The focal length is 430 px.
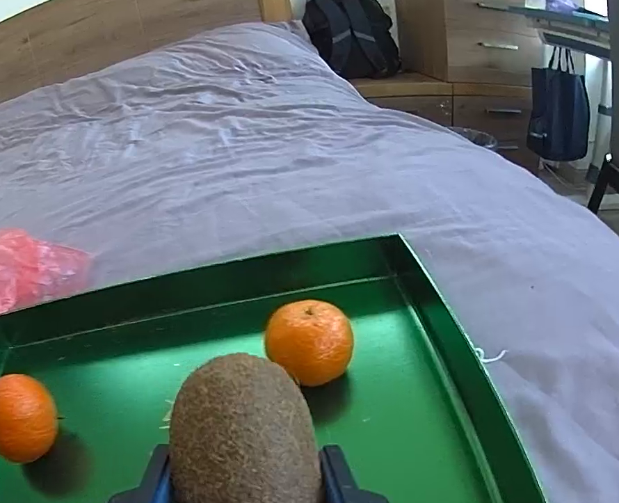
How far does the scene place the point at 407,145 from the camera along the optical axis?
53.3 cm

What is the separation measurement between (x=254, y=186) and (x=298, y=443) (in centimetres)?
35.3

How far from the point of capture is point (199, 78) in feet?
3.551

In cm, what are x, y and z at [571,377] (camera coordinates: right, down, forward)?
(14.4, 5.8, 19.3)

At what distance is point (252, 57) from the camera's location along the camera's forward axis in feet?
3.870

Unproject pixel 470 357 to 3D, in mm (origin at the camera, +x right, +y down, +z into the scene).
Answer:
(77, 46, 186)

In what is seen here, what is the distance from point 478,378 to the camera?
0.178m

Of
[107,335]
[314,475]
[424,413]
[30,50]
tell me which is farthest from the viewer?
[30,50]

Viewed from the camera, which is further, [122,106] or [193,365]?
[122,106]

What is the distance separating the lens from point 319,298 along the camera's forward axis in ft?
0.883

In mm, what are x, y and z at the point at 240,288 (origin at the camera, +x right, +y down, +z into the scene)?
(-44, 23, 269)

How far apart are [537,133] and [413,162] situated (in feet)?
3.788

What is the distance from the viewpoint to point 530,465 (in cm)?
13.3

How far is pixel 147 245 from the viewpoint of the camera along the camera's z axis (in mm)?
346

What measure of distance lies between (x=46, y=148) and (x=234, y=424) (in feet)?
3.081

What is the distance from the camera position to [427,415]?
0.624 ft

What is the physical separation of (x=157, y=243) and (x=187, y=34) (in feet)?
4.636

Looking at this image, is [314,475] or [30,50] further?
[30,50]

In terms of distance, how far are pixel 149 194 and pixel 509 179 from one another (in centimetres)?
39.3

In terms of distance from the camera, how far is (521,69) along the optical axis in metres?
1.442

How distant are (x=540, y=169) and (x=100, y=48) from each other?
1.817 meters

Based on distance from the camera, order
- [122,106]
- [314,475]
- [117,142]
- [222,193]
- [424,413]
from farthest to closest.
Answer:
1. [122,106]
2. [117,142]
3. [222,193]
4. [424,413]
5. [314,475]

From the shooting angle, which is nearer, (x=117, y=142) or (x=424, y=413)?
(x=424, y=413)
